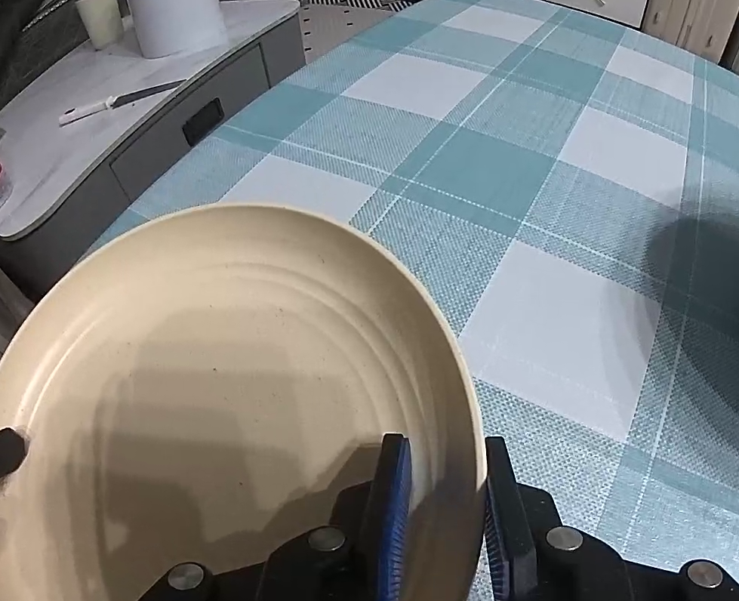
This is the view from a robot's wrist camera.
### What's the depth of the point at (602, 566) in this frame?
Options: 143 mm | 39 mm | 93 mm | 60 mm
60 mm

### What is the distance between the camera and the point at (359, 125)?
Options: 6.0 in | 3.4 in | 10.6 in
10.6 in

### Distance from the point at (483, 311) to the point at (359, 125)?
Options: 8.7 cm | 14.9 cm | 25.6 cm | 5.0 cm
14.9 cm

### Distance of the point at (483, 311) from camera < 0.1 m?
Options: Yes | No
No

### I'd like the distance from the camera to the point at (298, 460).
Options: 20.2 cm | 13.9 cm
13.9 cm

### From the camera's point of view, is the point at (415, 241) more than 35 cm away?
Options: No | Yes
No

